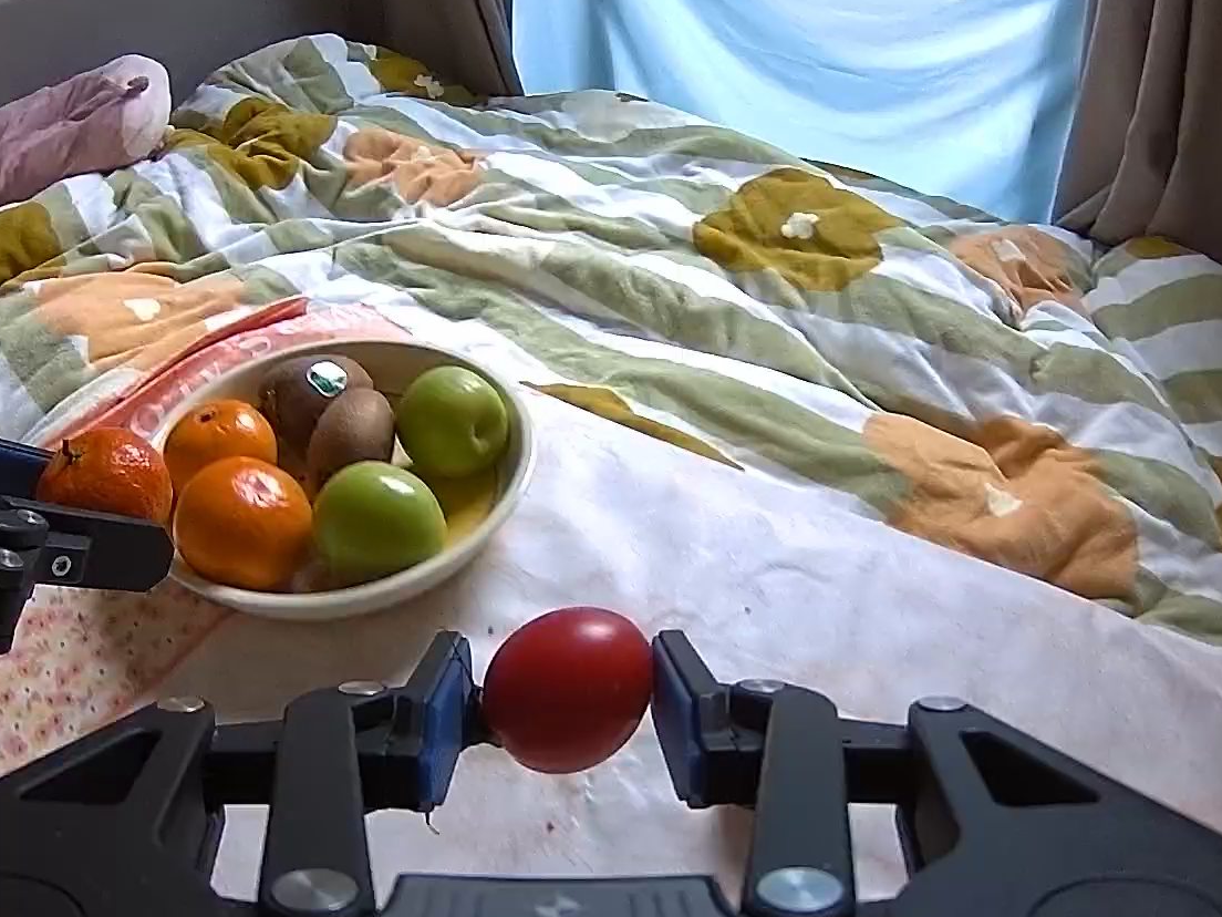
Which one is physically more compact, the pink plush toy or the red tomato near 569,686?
the red tomato
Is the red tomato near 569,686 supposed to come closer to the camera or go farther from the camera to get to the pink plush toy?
farther
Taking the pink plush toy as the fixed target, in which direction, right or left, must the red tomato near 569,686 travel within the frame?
left
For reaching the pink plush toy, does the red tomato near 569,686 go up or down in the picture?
up
